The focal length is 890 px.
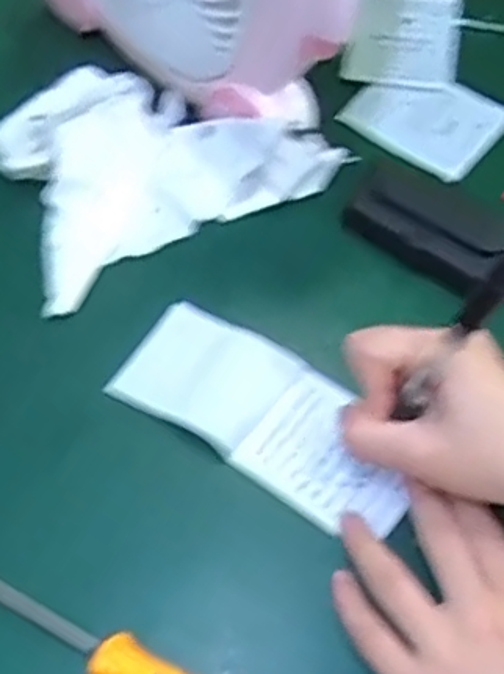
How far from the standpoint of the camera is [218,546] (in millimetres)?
427

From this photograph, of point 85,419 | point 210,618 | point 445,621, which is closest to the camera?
point 445,621

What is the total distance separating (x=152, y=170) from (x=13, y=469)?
19.3cm

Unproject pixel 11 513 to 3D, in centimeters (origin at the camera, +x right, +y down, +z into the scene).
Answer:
(-12.0, 8.9, 44.4)

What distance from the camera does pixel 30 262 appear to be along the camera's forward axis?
19.96 inches

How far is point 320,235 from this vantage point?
518mm

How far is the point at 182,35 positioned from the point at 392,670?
1.169ft

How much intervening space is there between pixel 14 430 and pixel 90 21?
0.281 m

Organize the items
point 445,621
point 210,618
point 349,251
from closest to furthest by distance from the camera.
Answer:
point 445,621 → point 210,618 → point 349,251

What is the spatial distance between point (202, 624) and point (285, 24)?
296 millimetres

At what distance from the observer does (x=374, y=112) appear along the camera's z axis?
0.561 m

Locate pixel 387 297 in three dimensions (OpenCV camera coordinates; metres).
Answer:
(0.077, -0.022, 0.512)

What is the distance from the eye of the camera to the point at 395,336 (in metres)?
0.403

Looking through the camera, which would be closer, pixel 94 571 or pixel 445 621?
pixel 445 621

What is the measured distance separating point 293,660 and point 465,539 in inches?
3.77

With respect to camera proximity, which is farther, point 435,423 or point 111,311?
point 111,311

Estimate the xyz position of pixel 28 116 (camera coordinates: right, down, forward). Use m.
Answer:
(-0.127, -0.124, 0.528)

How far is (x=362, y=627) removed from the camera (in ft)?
1.261

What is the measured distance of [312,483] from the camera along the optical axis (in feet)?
1.437

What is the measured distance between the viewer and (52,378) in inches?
18.62

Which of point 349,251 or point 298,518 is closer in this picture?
point 298,518

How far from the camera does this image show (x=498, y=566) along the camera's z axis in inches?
15.41

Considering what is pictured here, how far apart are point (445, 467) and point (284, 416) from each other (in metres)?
0.093
